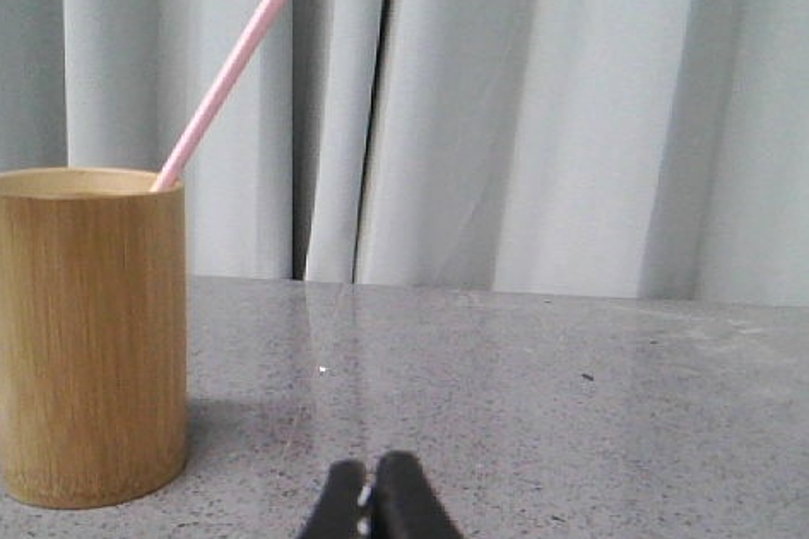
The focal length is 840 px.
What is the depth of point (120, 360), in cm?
33.1
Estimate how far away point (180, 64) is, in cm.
68.6
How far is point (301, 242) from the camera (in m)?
0.715
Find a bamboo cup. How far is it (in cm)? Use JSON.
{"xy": [77, 248], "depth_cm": 31.3}
